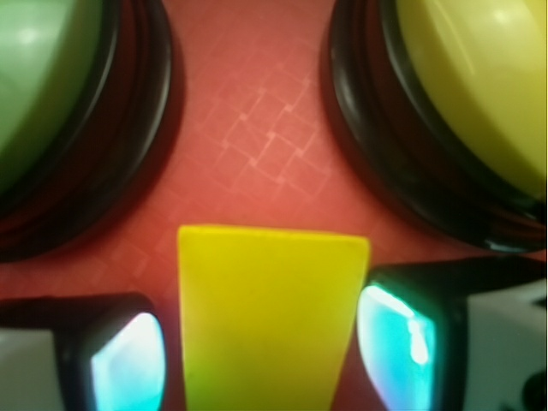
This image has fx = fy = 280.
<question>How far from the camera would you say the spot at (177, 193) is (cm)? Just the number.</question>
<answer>6.9</answer>
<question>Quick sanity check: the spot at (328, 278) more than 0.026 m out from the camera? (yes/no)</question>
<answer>yes</answer>
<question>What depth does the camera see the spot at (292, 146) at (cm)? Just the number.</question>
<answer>7.0</answer>
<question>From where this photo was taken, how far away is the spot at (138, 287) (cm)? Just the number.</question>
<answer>6.8</answer>
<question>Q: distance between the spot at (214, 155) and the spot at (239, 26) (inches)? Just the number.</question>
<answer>1.4</answer>
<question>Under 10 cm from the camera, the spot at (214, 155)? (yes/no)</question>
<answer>yes</answer>
